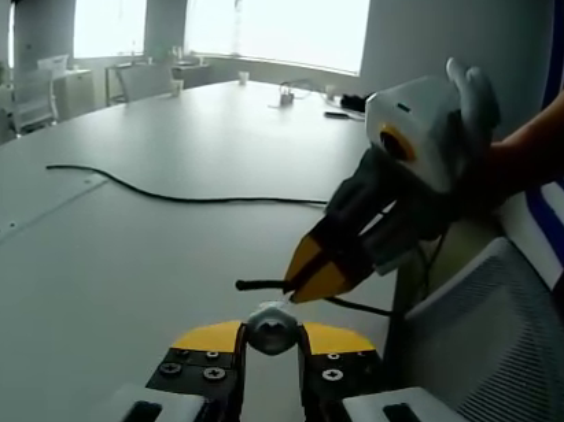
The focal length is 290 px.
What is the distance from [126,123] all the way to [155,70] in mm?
721

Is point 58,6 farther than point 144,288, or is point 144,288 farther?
point 58,6

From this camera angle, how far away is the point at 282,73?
239.6 cm

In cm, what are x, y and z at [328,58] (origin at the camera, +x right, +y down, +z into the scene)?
(41.4, -131.0, 223.4)

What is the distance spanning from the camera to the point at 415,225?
0.19 m

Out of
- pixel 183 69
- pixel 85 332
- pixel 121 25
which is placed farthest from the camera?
pixel 121 25

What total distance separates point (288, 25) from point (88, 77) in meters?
2.54

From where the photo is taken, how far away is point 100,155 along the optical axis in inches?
25.05

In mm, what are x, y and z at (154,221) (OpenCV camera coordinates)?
(-209, 19, 445)

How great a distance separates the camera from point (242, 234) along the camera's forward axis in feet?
1.47

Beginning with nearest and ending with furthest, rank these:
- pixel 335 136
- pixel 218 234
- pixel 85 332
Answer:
1. pixel 85 332
2. pixel 218 234
3. pixel 335 136

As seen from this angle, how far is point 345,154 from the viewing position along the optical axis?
0.83m

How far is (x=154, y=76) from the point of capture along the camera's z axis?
1369 millimetres

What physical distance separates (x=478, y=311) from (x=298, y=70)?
8.131 ft

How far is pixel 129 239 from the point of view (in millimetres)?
397

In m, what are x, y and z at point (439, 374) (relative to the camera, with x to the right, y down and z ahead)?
(0.165, 0.173, 0.235)

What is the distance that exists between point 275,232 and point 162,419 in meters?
0.42

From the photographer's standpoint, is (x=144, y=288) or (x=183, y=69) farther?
(x=183, y=69)

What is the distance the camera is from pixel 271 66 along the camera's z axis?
2410 mm

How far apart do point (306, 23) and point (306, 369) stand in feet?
8.79

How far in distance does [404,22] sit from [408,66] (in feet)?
1.19

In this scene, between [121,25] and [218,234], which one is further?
[121,25]

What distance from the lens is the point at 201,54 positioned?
268.1cm
